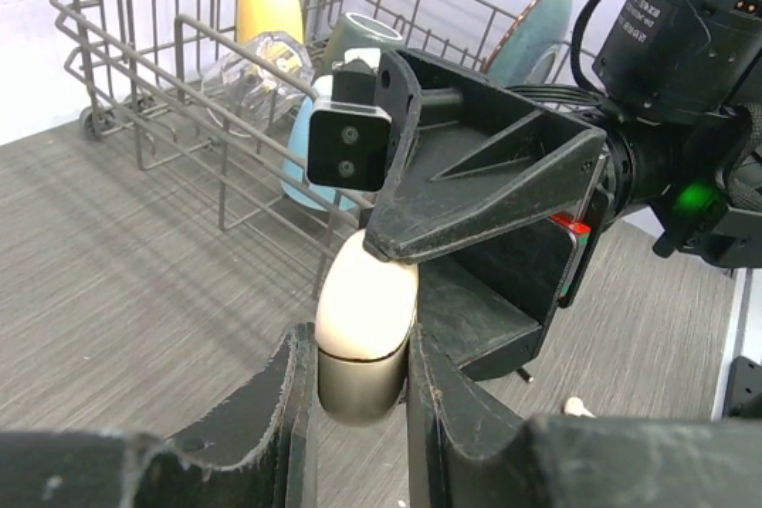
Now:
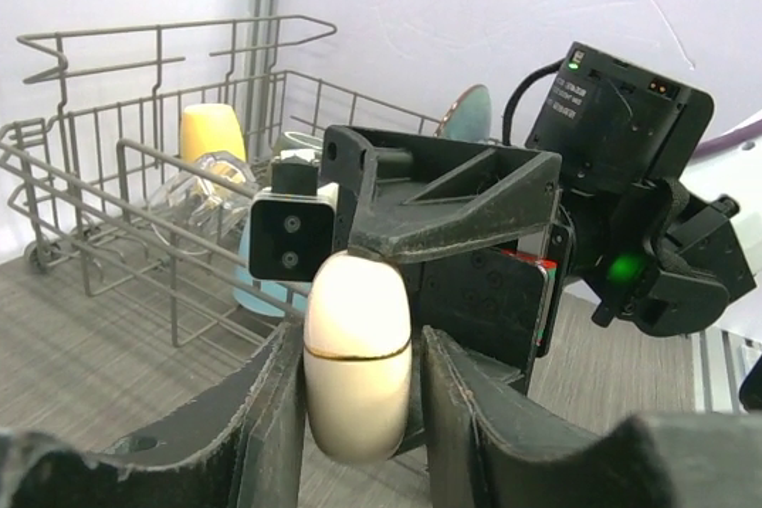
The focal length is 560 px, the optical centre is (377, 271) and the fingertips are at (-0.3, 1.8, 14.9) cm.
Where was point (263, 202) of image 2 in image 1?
[322, 112]
